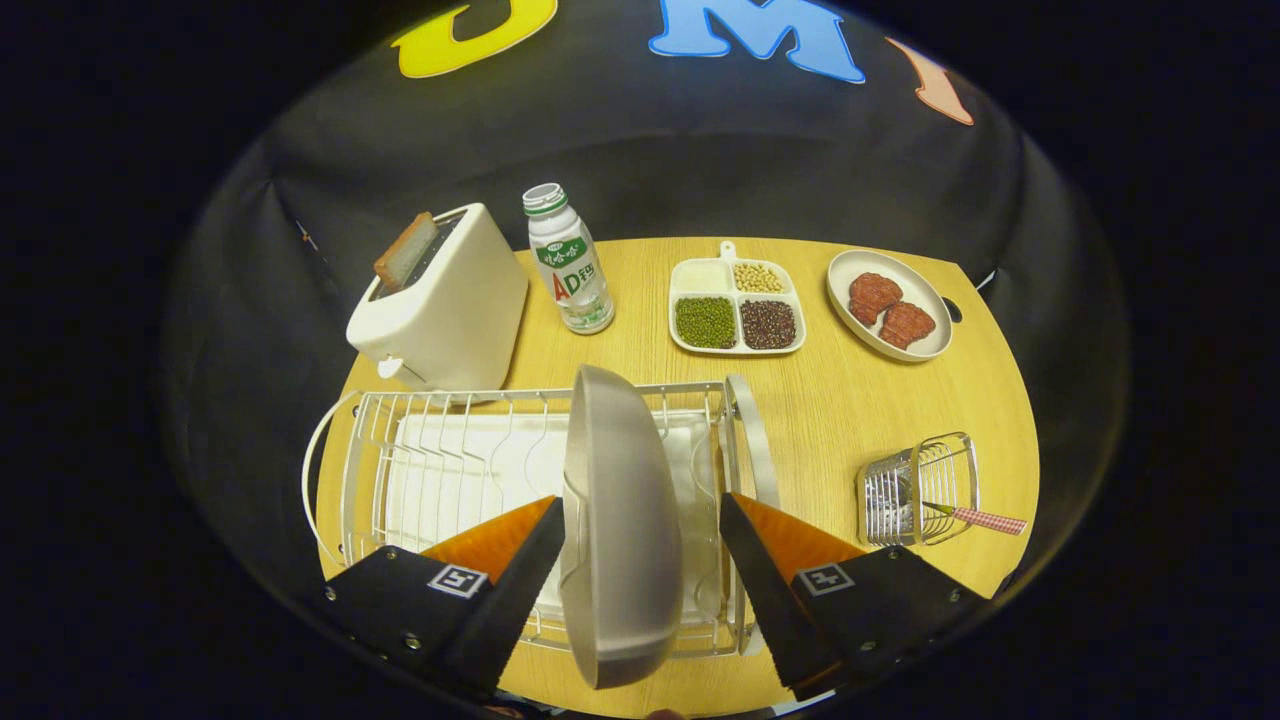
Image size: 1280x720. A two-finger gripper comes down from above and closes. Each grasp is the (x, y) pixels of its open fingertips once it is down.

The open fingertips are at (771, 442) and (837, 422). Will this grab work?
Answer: No

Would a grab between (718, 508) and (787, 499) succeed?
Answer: No

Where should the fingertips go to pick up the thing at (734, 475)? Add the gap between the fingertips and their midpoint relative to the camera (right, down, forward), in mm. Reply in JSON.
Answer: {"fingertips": [[720, 436], [769, 432]], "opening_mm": 33, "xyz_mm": [62, 45, 202]}

